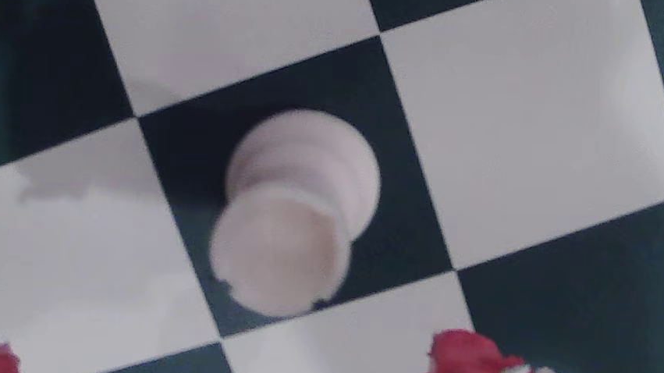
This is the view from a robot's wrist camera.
I'd like the distance from the camera to the point at (44,136). No need to be exact. It's 139mm away.
If I'm looking through this camera, how far away is the point at (493,53)? No need to be exact. It's about 132mm away.
What's the depth of the point at (83,19) in this frame? No need to be exact. Close to 134mm.
